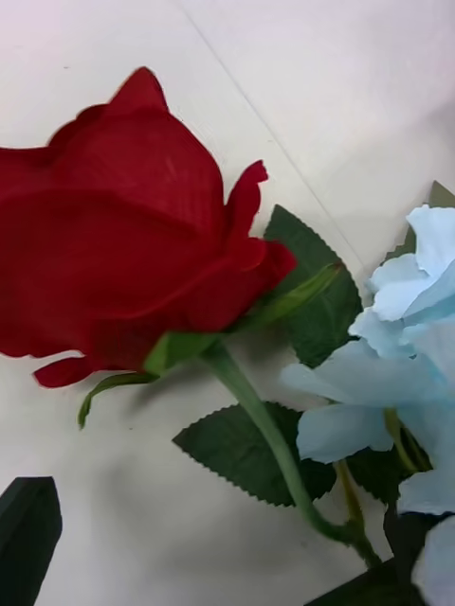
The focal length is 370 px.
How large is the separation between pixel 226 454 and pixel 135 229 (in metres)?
0.093

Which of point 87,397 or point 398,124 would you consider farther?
point 398,124

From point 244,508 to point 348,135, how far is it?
15.5 cm

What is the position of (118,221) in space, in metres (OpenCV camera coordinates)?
(-0.022, -0.017, 0.076)

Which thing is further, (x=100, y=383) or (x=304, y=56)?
(x=304, y=56)

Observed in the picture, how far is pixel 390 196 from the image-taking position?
0.155 metres

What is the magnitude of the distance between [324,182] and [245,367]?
82mm

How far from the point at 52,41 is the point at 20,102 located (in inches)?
1.15

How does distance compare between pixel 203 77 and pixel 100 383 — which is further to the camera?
pixel 203 77

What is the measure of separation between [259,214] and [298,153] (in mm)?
32

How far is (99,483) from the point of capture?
13.2cm

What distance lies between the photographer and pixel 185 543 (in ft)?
0.435

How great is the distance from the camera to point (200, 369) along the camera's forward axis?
13.9 cm

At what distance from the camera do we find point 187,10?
154 millimetres

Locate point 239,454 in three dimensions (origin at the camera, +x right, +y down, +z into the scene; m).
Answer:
(0.005, 0.055, 0.135)

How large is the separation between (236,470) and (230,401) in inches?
0.96

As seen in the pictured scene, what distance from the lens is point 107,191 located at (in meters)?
0.075

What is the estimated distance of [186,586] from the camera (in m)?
0.131

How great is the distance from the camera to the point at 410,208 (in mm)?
155

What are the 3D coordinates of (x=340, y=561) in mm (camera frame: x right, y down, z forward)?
(43, 97, 137)

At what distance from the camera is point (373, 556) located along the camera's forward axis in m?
0.137
